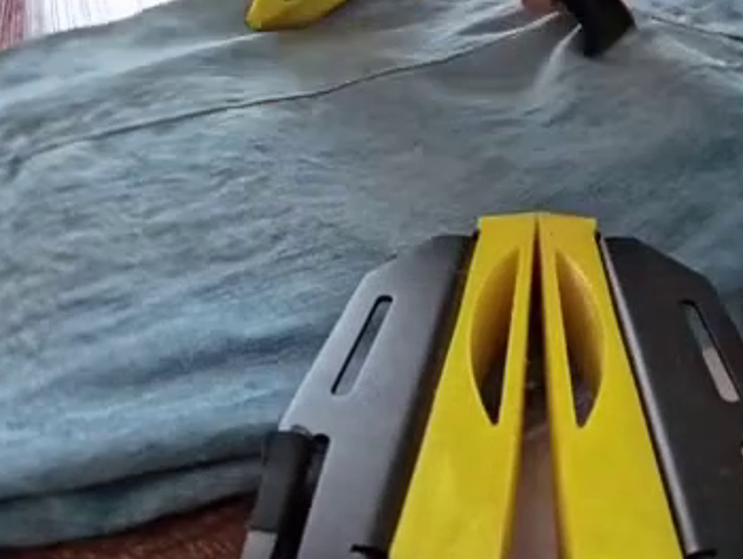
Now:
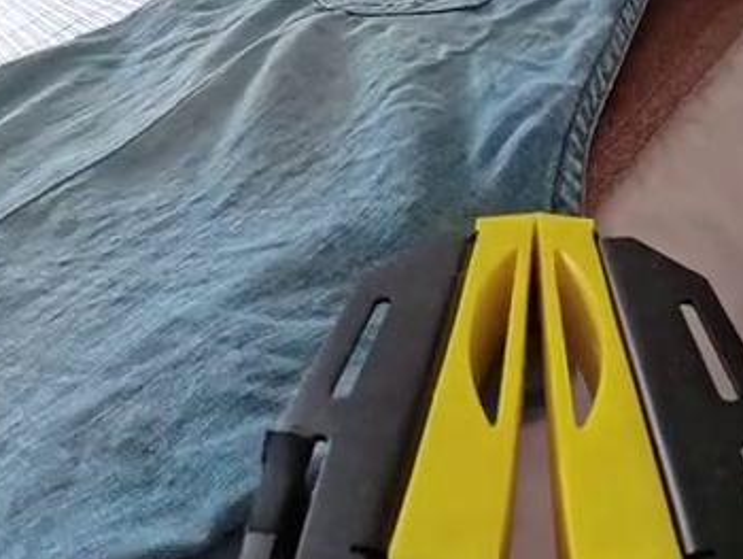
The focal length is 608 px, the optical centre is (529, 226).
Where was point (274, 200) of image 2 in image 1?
[624, 131]
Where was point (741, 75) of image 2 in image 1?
out of view
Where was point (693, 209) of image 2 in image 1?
out of view
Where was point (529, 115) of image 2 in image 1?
out of view
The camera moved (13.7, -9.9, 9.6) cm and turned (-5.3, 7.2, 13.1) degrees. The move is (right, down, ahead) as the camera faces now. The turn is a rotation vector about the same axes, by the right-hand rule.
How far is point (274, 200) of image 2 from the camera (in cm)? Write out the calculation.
Same point in image 1: (624, 131)
Lens distortion: too large to triangulate
Depth: about 32.6 cm
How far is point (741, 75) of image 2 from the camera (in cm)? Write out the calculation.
Same point in image 1: out of view, so can't triangulate
Depth: about 47.5 cm
